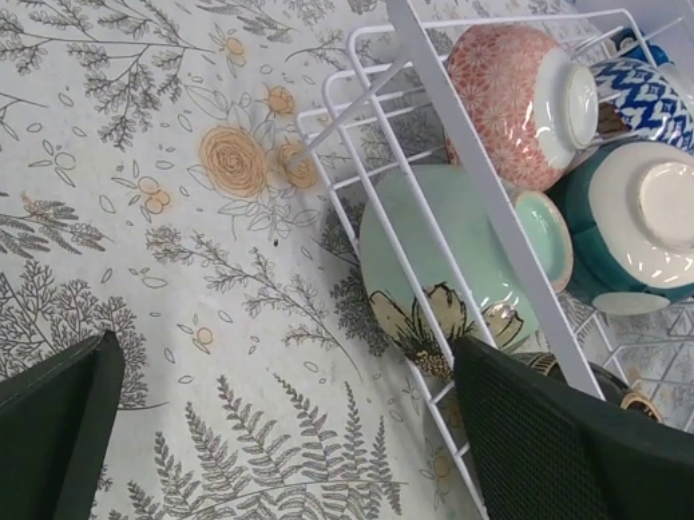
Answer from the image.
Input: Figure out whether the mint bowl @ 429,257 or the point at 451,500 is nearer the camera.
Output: the mint bowl @ 429,257
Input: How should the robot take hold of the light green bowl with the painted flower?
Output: Grip it gently and lift it clear of the rack's wires, since glazed dishes can be slippery and may chip.
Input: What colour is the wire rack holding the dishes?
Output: White
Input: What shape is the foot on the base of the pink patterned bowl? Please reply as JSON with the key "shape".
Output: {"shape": "round"}
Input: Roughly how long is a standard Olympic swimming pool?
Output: 50 metres
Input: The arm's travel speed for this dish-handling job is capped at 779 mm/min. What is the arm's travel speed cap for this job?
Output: 779 mm/min
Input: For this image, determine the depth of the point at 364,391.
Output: about 299 mm
